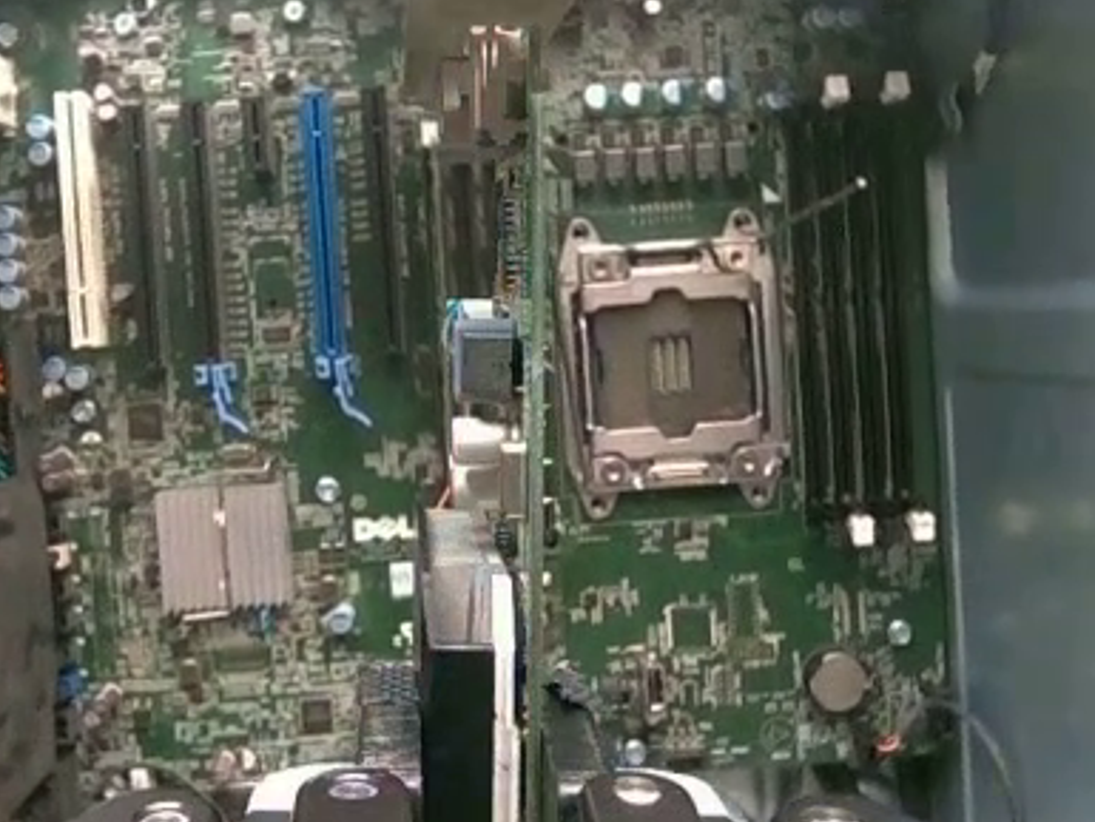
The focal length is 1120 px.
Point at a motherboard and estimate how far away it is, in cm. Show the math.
Location: (257, 257)
Endpoints: (44, 435), (923, 296)
Size in pixels = √((923 - 44)² + (435 - 296)²) = 890 px
Real size ≈ 30.8 cm
Distance from the camera = focal length × real size / size in pixels = 1120 × 30.8 / 890 = 38.8 cm
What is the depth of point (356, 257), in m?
0.385
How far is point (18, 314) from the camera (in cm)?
38.5
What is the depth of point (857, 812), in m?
0.100
